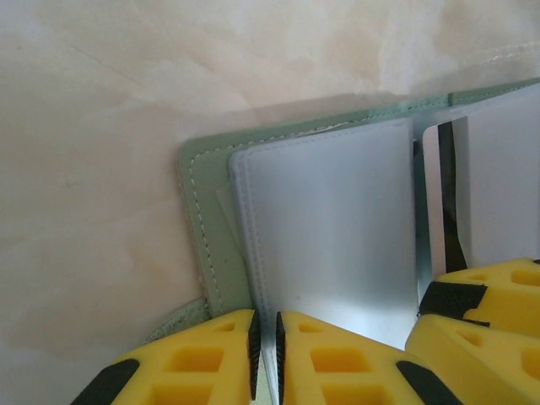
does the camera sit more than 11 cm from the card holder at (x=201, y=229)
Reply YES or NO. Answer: NO.
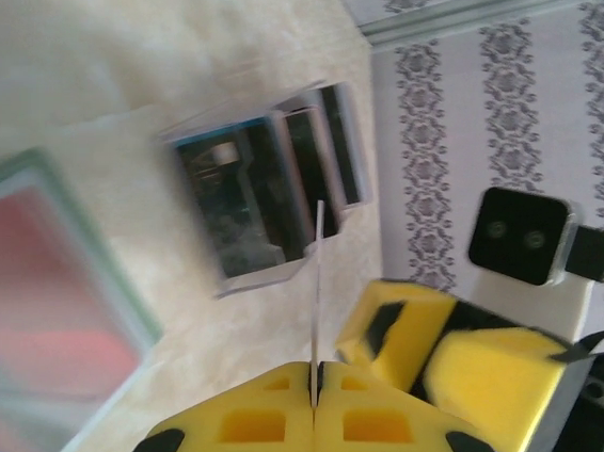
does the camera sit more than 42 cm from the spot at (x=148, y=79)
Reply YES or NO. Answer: NO.
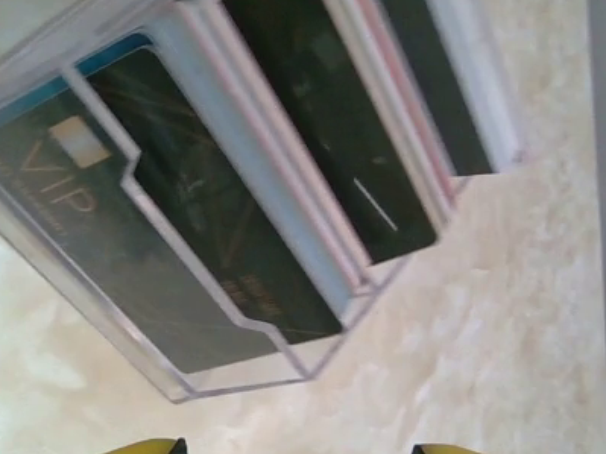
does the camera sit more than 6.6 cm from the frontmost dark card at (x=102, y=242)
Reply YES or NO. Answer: YES.
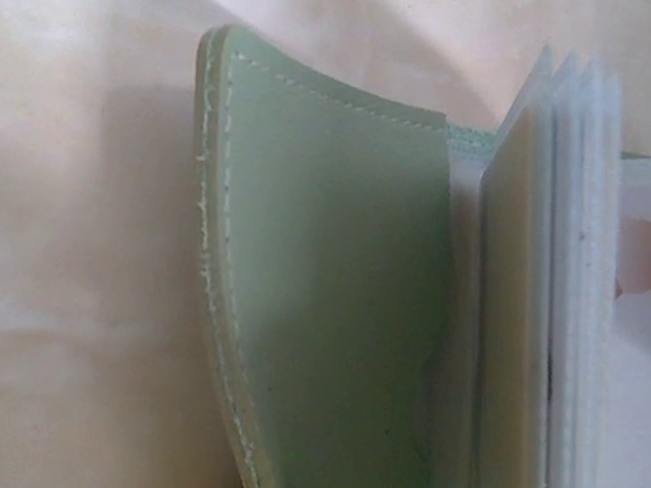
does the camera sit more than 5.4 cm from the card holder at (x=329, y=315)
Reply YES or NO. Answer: YES.
